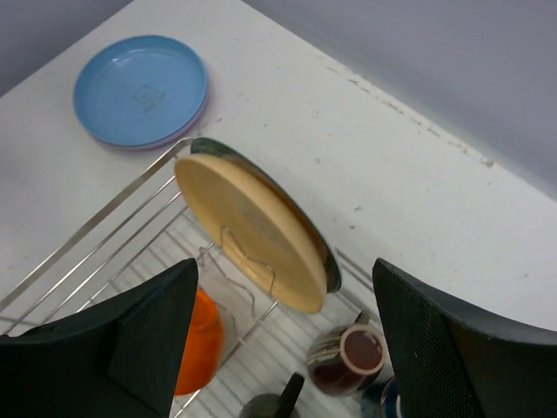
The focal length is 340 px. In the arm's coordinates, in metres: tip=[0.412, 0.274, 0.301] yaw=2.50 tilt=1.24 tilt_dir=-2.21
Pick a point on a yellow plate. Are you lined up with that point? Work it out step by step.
Yellow plate: at (242, 215)
Where the gripper would land if lowered vertically: (286, 313)
Error right in the picture ~ -0.045 m
Error up in the picture ~ 0.086 m
Picture right, in the arm's axes = (cos(yaw), sin(yaw)) = (cos(2.50), sin(2.50)) = (-0.801, 0.598)
Picture up, in the arm's axes = (-sin(yaw), cos(yaw)) = (-0.598, -0.801)
Move = error right * picture right + error up * picture up = -0.045 * (-0.801, 0.598) + 0.086 * (-0.598, -0.801) = (-0.015, -0.096) m
Target = tip + move = (0.412, 0.274) + (-0.015, -0.096) = (0.397, 0.178) m
Distance to move = sqrt((-0.015)**2 + (-0.096)**2) = 0.097 m
Lined up (within 0.02 m)? 0.097 >= 0.02, so no
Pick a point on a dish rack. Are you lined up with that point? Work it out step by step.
Dish rack: at (113, 254)
Where the gripper would land if lowered vertically: (286, 313)
Error right in the picture ~ -0.227 m
Error up in the picture ~ 0.074 m
Picture right, in the arm's axes = (cos(yaw), sin(yaw)) = (cos(2.50), sin(2.50)) = (-0.801, 0.598)
Picture up, in the arm's axes = (-sin(yaw), cos(yaw)) = (-0.598, -0.801)
Move = error right * picture right + error up * picture up = -0.227 * (-0.801, 0.598) + 0.074 * (-0.598, -0.801) = (0.138, -0.195) m
Target = tip + move = (0.412, 0.274) + (0.138, -0.195) = (0.550, 0.079) m
Distance to move = sqrt(0.138**2 + (-0.195)**2) = 0.239 m
Lined up (within 0.02 m)? 0.239 >= 0.02, so no
